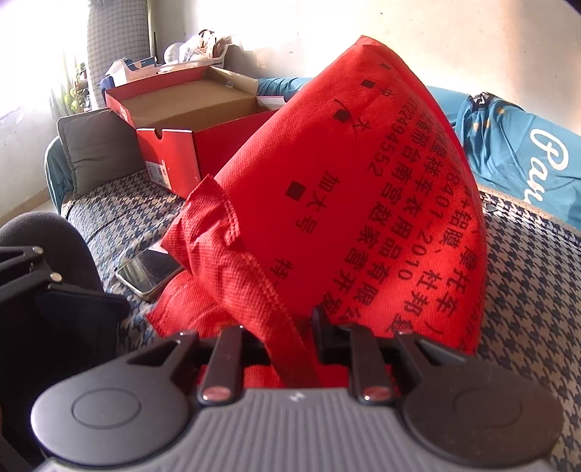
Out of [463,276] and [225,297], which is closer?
[225,297]

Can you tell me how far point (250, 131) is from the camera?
0.373 m

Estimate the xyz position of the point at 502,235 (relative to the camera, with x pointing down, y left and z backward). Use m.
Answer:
(-0.021, -0.274, -0.285)

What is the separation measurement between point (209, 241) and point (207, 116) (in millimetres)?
536

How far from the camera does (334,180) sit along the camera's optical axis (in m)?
0.175

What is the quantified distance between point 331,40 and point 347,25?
0.065 meters

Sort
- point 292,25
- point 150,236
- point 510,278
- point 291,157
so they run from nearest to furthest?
point 291,157 < point 510,278 < point 150,236 < point 292,25

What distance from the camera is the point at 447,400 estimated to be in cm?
4.9

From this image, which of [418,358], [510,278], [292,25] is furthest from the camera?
[292,25]

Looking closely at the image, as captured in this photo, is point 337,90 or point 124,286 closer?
point 337,90

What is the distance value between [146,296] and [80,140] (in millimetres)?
517

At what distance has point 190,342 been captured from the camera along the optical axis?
80 mm

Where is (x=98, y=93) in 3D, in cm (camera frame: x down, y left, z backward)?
(-82.7, 103.8, -94.4)

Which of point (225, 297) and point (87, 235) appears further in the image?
point (87, 235)

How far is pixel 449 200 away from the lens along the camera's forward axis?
0.538ft

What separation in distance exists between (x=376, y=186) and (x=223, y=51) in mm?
947

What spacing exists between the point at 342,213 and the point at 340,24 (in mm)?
642

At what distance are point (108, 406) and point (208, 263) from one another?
80 millimetres

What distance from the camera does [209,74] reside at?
2.160ft

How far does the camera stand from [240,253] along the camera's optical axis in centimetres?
11.5

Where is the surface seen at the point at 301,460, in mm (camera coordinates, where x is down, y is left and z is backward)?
(36, -1, -37)

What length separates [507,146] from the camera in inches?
13.00

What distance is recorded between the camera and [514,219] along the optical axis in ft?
1.029
